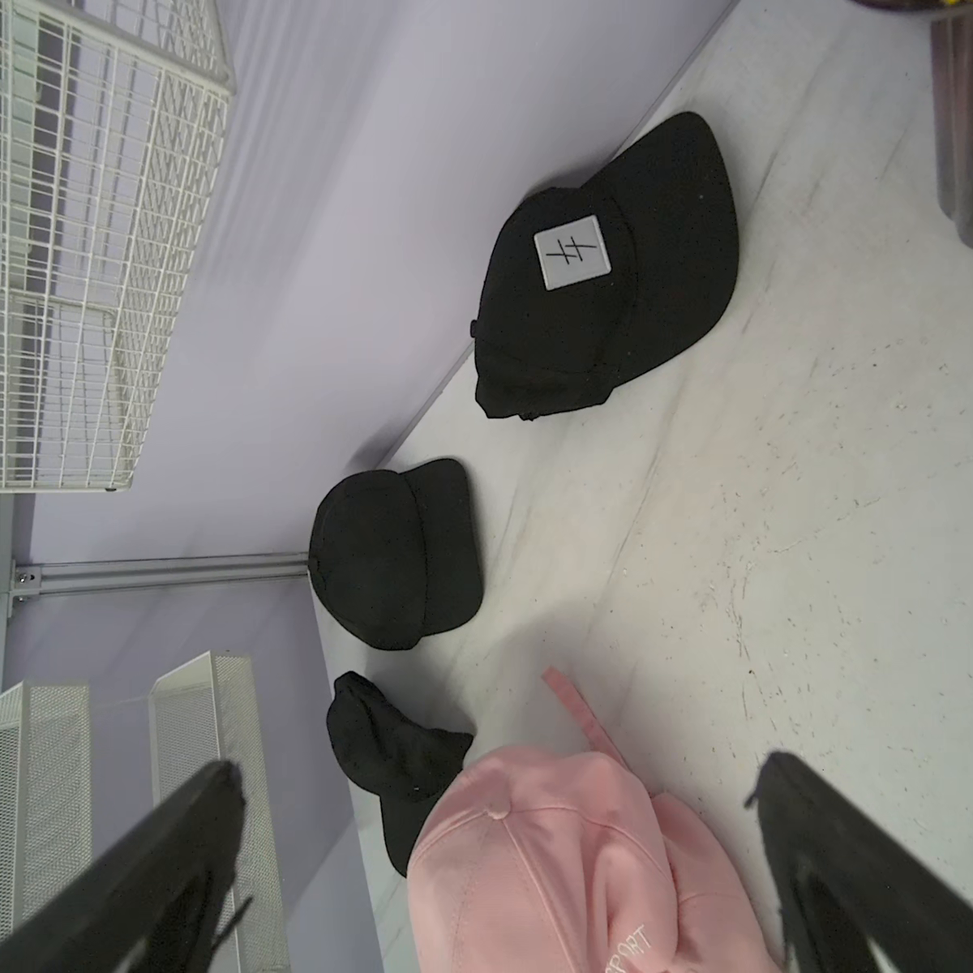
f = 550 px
(1) If the robot kept only the left half of the image, would the brim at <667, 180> still be visible?
Solution: No
(2) If a label said the black cap at <608, 289> is shorter than the white tag at <570, 248>, would the label be inaccurate?
Solution: Yes
(3) If a report wrongly lists one of the black cap at <608, 289> or the white tag at <570, 248> as the larger, which one does it list?
Solution: The white tag
(4) Assuming grippers parked at each side edge of the image and the closer one picks things up, will the right gripper pick up the brim?
Solution: Yes
